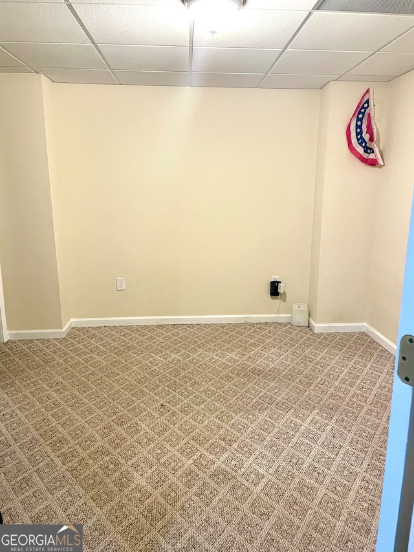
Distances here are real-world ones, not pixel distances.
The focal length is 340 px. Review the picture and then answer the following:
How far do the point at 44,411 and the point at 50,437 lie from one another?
281mm

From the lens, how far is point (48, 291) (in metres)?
3.15

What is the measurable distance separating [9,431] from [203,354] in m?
1.46

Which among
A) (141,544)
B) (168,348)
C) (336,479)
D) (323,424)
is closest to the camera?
(141,544)

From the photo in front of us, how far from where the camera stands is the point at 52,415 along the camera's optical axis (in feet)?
7.00

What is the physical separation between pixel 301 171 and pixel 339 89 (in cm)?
72

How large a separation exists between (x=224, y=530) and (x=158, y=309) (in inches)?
89.7

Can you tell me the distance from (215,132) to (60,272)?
1.93 metres

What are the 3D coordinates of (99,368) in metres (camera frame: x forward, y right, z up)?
(2.69, -0.84, -0.73)

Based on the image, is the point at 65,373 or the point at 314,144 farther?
the point at 314,144

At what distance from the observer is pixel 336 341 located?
3.15 meters

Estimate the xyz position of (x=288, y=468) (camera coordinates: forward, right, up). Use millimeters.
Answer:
(1717, 411, -965)

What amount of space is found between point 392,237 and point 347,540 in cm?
227

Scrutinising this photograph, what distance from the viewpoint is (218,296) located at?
350 cm

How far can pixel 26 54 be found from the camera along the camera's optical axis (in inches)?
90.4

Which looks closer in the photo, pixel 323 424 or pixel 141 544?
pixel 141 544

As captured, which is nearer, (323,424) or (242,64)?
(323,424)

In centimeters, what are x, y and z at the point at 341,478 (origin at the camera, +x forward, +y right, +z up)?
(165, 65, -98)

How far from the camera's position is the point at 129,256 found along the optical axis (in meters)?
3.34

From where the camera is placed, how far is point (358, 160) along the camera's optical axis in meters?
3.01

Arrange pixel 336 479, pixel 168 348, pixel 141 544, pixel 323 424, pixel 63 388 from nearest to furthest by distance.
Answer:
pixel 141 544, pixel 336 479, pixel 323 424, pixel 63 388, pixel 168 348

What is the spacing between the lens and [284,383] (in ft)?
8.10

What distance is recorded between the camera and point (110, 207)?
322 cm
